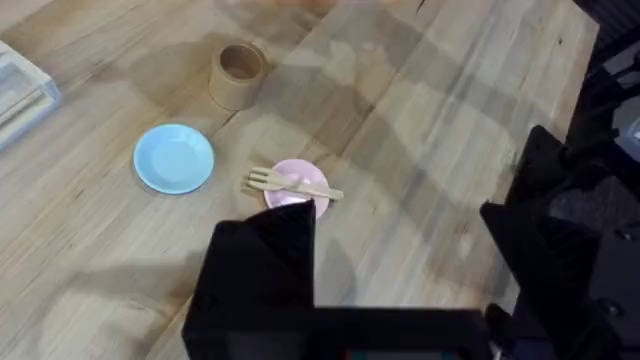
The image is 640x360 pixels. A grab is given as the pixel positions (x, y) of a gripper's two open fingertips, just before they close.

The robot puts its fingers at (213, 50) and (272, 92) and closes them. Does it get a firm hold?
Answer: Yes

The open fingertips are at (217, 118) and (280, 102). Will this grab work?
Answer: No

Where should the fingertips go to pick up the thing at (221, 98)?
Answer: [[202, 66], [269, 87]]

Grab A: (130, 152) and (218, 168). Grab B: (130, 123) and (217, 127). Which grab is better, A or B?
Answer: A

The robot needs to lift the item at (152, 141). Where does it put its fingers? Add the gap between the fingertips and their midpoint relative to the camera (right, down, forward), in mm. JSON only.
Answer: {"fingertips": [[130, 161], [219, 161]], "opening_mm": 90, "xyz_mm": [-152, -24, 394]}

